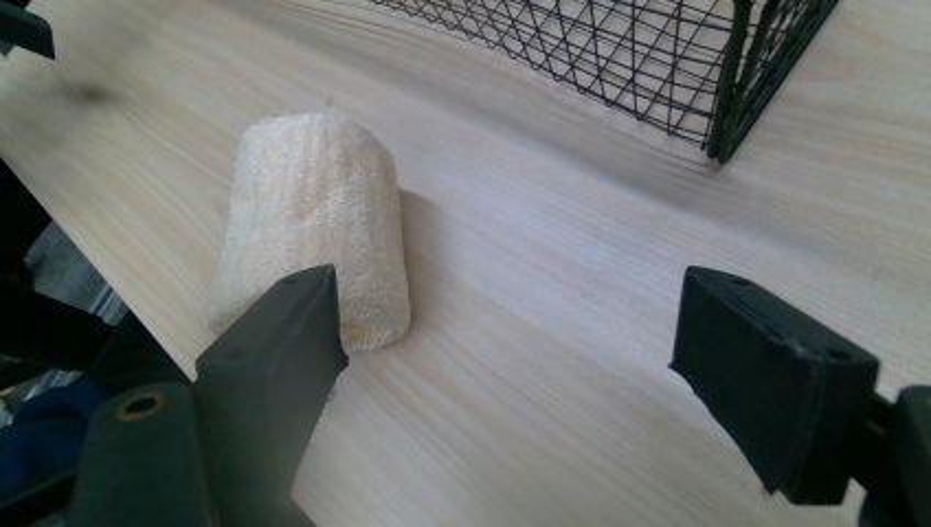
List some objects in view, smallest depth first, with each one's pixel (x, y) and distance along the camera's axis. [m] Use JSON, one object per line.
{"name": "white loofah sponge", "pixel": [310, 189], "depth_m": 0.159}
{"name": "black wire basket", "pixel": [701, 73], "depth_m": 0.180}

